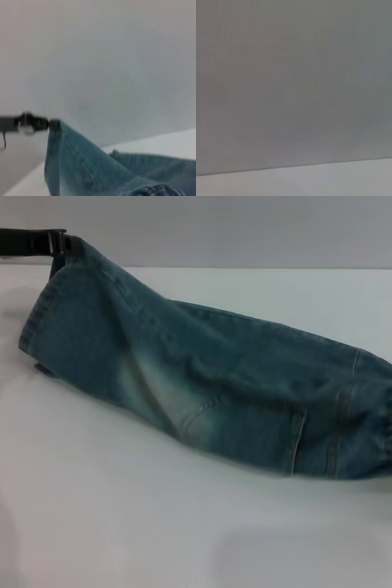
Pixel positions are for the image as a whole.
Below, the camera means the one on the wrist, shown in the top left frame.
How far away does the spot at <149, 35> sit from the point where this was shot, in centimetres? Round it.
About 46 centimetres from the camera.

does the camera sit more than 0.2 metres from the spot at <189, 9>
Yes.

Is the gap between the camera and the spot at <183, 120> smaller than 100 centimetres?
Yes.

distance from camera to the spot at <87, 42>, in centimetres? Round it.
Approximately 54 centimetres.

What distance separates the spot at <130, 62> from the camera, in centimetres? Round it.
I'd estimate 52 centimetres.

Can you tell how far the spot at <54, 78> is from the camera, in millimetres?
Approximately 664 millimetres.

